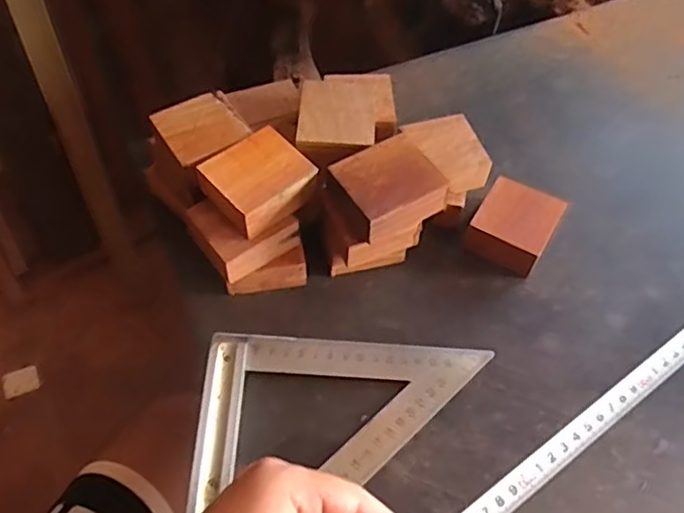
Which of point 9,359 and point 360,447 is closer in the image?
point 360,447

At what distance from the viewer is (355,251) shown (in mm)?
418

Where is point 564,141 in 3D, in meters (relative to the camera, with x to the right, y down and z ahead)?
(0.196, -0.101, 0.549)

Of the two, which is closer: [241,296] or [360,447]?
[360,447]

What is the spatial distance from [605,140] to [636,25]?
18.4 cm

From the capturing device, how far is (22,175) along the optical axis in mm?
1424

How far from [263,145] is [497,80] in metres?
0.282

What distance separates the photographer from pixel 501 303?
1.507ft

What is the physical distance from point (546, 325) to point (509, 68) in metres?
0.279

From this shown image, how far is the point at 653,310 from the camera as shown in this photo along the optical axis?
448 millimetres

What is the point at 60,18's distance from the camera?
1217 mm

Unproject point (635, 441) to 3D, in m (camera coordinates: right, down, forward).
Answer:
(0.190, 0.120, 0.406)

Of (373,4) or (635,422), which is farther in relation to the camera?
(373,4)

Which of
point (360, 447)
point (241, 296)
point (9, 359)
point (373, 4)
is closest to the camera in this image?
point (360, 447)

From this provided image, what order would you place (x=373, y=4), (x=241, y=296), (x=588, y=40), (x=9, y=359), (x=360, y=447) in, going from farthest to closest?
(x=9, y=359) → (x=373, y=4) → (x=588, y=40) → (x=241, y=296) → (x=360, y=447)

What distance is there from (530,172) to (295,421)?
28.7cm

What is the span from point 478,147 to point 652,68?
260mm

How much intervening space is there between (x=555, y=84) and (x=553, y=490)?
1.242 ft

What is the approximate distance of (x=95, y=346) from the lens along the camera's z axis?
1331mm

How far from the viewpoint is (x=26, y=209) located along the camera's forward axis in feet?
4.853

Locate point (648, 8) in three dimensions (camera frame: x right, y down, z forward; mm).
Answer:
(327, -265, 668)

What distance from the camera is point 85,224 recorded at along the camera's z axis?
1.585m

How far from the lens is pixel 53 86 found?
3.325 ft
